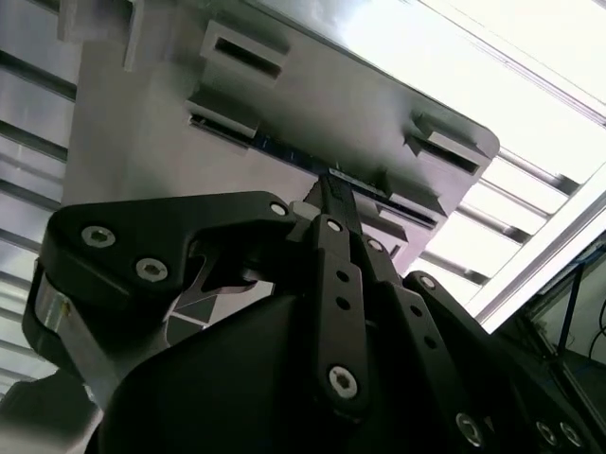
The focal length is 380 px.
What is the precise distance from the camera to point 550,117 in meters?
0.198

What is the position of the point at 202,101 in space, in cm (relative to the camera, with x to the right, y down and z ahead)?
(-4.7, -5.8, 17.7)

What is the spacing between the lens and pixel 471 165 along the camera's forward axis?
0.611 feet

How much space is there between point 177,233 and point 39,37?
0.172 metres

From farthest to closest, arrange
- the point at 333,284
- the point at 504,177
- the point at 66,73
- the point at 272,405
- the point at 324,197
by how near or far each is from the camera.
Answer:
1. the point at 504,177
2. the point at 66,73
3. the point at 324,197
4. the point at 333,284
5. the point at 272,405

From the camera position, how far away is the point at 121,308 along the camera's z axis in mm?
71

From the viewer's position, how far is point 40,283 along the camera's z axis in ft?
0.254

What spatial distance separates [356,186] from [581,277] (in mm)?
1178

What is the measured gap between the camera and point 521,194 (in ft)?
0.731

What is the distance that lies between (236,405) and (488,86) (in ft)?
0.638

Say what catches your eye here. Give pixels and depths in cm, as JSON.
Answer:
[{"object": "tray", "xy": [143, 141], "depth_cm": 20.6}]

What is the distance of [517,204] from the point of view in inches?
8.93

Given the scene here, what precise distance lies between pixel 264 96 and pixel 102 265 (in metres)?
0.142

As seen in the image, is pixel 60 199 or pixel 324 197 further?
pixel 60 199

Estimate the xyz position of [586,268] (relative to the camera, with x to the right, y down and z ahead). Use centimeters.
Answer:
(83.7, 13.0, 108.9)

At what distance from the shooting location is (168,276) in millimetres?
76

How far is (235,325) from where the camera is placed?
0.250 feet

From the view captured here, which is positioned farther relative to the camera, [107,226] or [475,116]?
[475,116]
